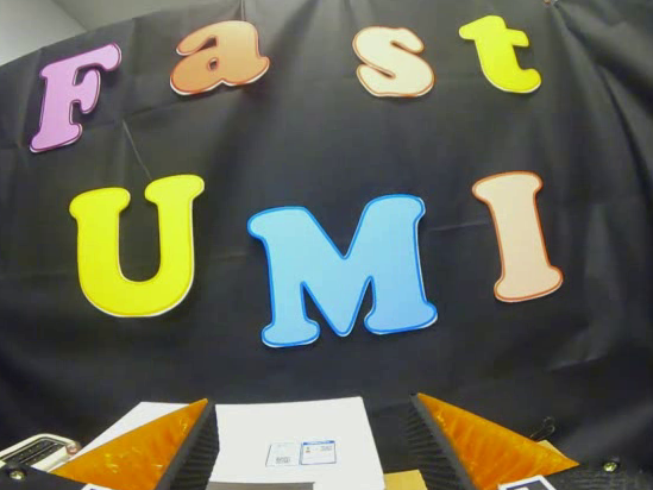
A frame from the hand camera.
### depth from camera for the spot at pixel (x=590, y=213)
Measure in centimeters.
Roughly 70.5 centimeters

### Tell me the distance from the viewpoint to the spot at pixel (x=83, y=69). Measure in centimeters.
Roughly 67.1 centimeters

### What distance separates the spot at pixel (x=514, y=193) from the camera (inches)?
Roughly 28.6 inches

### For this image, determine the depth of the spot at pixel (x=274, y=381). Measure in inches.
Roughly 27.1 inches

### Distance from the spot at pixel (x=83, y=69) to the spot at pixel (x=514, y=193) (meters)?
Roughly 1.032 meters

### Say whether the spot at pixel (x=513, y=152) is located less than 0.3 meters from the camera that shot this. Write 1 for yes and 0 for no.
0

